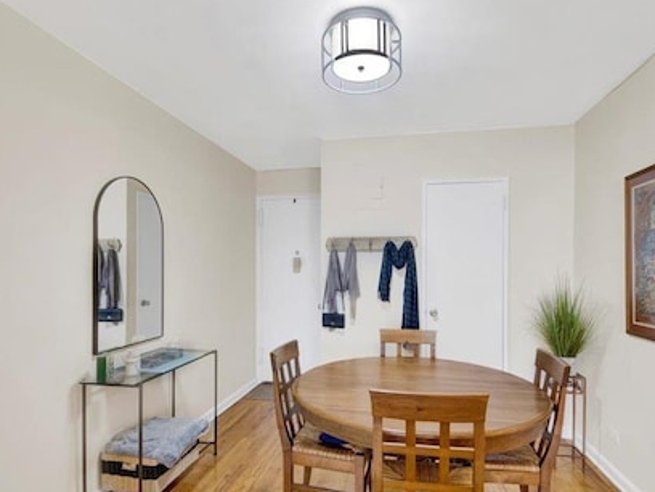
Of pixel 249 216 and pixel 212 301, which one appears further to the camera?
pixel 249 216

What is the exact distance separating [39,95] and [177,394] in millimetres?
2179

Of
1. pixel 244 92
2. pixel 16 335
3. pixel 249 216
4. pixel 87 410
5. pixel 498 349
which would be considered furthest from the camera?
pixel 249 216

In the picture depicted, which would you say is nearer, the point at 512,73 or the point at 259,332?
the point at 512,73

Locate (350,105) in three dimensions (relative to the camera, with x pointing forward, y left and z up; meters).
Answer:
(2.99, -0.18, 1.02)

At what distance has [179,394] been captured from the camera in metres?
3.10

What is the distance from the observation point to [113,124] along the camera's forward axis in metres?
2.54

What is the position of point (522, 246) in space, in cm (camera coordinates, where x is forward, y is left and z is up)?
(333, -165, -2)

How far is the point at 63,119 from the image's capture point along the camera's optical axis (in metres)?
2.17

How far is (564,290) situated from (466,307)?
2.58 feet

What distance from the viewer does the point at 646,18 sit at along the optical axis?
1.95 m

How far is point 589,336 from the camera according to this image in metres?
2.83

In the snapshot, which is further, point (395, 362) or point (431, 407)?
point (395, 362)

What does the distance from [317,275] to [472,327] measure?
1.82 meters

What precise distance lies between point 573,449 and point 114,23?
12.4ft

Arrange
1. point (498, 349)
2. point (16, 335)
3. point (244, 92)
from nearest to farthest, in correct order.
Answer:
1. point (16, 335)
2. point (244, 92)
3. point (498, 349)

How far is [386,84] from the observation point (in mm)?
2680

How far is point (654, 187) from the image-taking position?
2189mm

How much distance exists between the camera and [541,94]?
2.78m

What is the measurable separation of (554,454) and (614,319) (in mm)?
1401

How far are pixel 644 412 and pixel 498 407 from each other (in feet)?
4.03

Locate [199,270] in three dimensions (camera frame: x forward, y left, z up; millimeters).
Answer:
(3496, 1105, -232)

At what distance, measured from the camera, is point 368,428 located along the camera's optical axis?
4.94 ft
